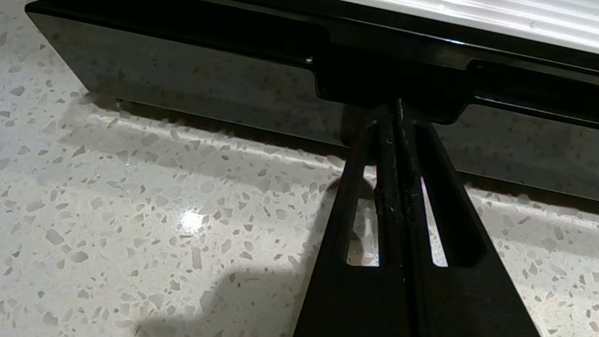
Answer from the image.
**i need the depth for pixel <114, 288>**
Roughly 160 mm.

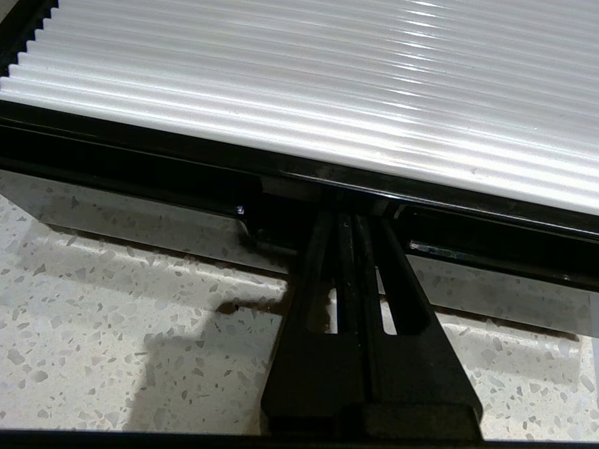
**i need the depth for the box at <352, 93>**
Roughly 114 mm.

